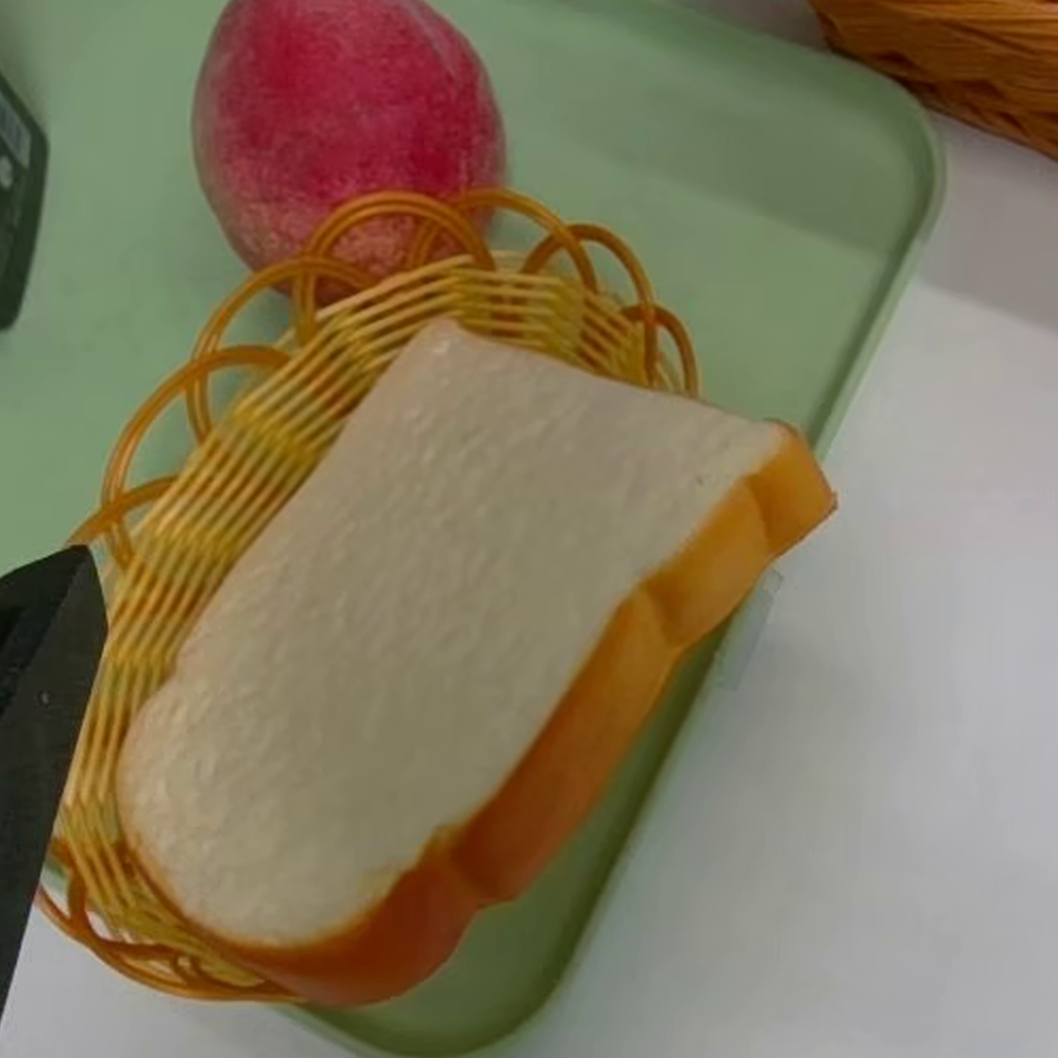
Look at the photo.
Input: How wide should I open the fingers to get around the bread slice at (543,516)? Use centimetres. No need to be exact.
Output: 13 centimetres.
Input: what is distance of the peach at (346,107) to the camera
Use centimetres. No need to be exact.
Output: 29 centimetres.
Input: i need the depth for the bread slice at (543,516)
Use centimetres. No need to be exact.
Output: 25 centimetres.
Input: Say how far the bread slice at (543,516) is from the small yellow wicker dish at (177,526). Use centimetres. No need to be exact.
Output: 9 centimetres.
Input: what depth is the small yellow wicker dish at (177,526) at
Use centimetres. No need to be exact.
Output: 30 centimetres.
